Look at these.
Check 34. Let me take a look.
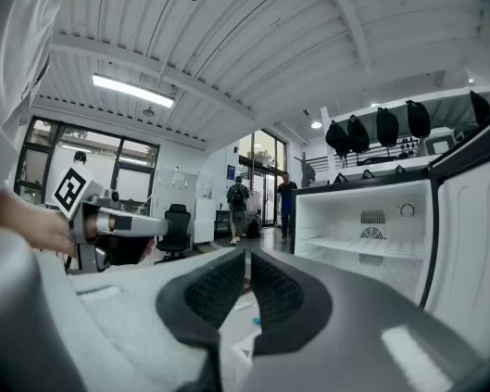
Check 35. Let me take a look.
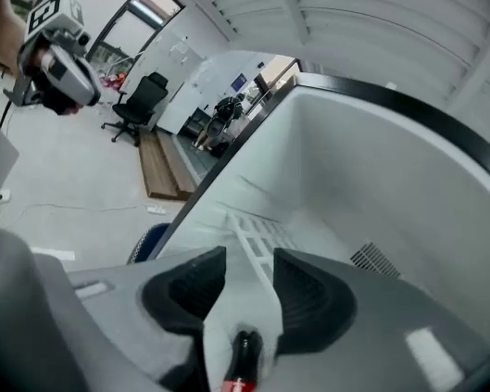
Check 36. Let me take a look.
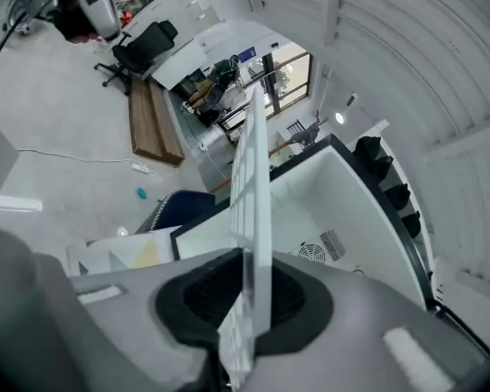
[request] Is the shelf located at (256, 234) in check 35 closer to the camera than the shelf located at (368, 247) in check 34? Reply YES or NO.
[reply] YES
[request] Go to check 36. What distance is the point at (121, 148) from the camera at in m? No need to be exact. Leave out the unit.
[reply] 1.2
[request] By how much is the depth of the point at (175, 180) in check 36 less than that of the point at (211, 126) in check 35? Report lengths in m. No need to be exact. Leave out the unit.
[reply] 1.0
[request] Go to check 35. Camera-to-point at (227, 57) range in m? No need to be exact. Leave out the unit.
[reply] 2.3
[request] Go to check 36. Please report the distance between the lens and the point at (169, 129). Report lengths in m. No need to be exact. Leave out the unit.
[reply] 1.8
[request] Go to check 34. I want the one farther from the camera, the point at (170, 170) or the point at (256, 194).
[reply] point at (256, 194)
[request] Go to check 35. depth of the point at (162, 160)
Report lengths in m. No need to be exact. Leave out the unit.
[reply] 2.0
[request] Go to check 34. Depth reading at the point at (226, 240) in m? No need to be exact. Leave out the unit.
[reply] 3.7
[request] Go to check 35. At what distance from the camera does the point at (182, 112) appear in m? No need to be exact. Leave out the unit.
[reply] 2.5
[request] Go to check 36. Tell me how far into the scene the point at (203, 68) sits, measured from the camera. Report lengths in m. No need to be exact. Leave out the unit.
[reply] 2.3
